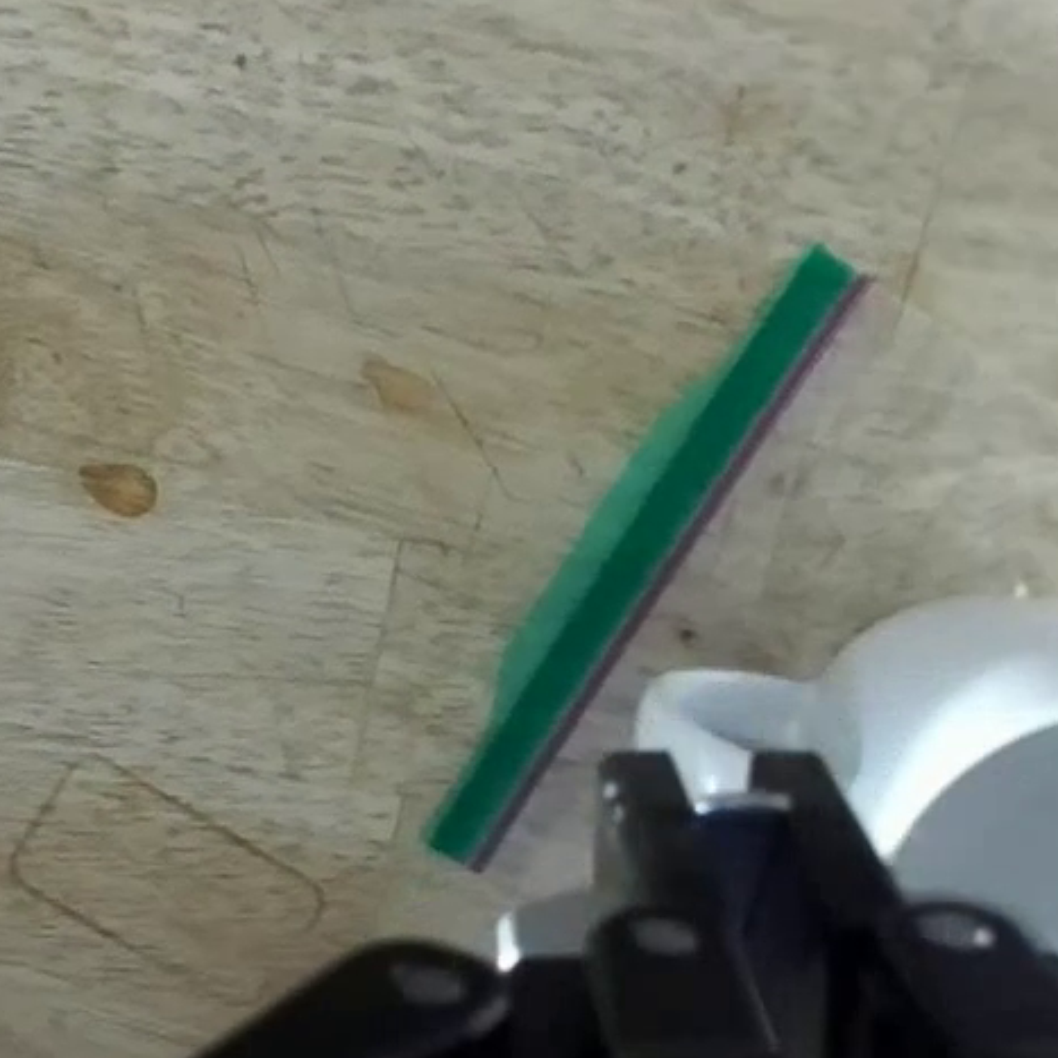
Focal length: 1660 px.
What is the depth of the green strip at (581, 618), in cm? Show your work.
Actual size: about 16.5 cm
Edges: (433, 846), (822, 248)
Size in pixels = sqrt((822 - 433)^2 + (846 - 248)^2) = 713 px
Distance = focal length * actual size / size in pixels = 1660 * 16.5 / 713 = 38.4 cm
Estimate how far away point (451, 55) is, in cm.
35.0
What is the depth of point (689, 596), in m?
0.39
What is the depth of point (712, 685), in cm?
35.2
